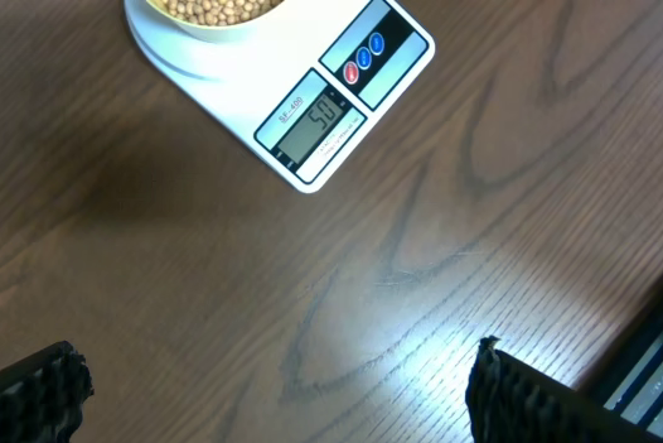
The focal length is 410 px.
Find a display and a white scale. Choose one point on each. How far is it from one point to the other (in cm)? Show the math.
Display: pixel (323, 114), depth: about 29.9 cm
White scale: pixel (298, 86), depth: about 29.6 cm
Difference in the image plane: about 2.7 cm
Depth difference = 29.9 - 29.6 = 0.3 cm
Straight-line distance = sqrt(difference in the image plane^2 + depth difference^2) = sqrt(2.7^2 + 0.3^2) = 2.7 cm
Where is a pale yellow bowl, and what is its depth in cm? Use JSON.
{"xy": [224, 33], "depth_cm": 24.9}
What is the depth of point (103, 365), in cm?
30.9
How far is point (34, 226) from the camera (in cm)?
31.4
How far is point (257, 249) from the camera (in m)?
0.312
